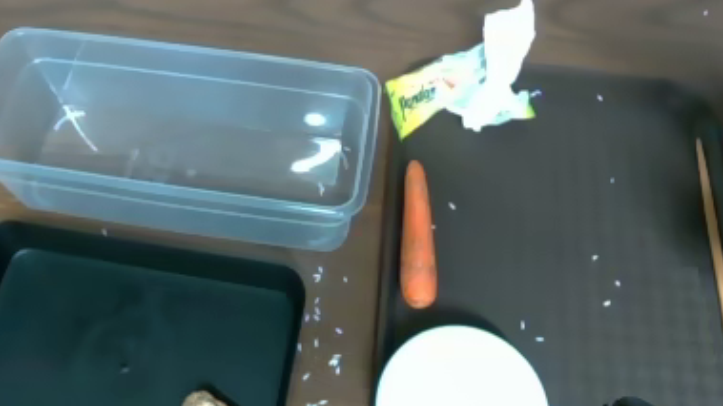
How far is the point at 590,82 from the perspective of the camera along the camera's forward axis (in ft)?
2.06

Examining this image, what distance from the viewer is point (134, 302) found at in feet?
1.63

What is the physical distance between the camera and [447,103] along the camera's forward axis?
0.58m

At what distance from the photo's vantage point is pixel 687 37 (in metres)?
0.67

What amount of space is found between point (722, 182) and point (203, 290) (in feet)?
1.55

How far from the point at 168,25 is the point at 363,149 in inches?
11.65

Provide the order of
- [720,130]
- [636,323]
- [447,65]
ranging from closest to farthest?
[636,323], [447,65], [720,130]

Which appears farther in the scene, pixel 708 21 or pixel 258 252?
pixel 708 21

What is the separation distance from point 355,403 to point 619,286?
0.24 metres

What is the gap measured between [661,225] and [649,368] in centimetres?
12.9

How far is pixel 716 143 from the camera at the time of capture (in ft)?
1.98

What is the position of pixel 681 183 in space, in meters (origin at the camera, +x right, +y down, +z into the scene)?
(0.286, -0.017, 0.583)

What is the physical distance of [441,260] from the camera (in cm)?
53.2

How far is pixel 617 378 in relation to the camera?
49.9 centimetres

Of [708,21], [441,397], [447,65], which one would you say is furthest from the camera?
[708,21]

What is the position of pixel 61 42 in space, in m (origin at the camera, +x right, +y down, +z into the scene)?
(-0.253, -0.135, 0.502)

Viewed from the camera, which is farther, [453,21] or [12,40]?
[453,21]

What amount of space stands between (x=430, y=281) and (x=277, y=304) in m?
0.12

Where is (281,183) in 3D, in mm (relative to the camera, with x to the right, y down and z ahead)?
(-73, -17, 555)

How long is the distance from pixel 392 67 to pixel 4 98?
14.00 inches

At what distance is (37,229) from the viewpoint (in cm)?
49.6

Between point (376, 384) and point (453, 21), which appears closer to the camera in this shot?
point (376, 384)

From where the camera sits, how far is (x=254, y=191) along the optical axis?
55.0 centimetres
